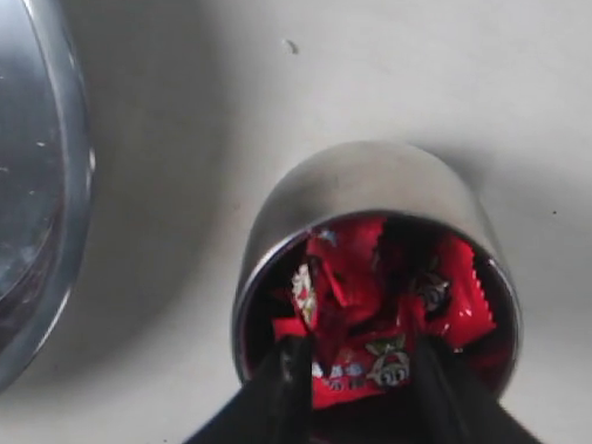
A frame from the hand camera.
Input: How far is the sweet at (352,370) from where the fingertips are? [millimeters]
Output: 22
